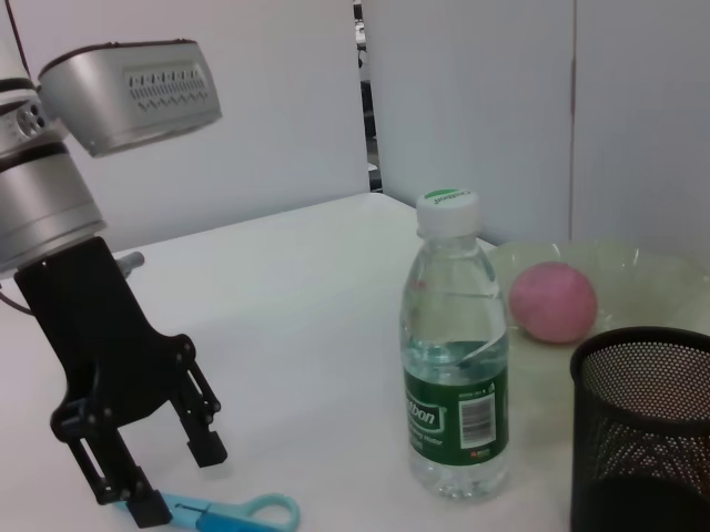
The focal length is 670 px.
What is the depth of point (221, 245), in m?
0.826
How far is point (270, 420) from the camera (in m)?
0.487
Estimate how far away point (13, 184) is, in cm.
33.0
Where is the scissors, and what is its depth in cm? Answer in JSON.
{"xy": [195, 514], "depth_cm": 39.5}
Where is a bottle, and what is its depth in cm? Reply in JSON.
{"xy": [452, 333], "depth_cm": 35.3}
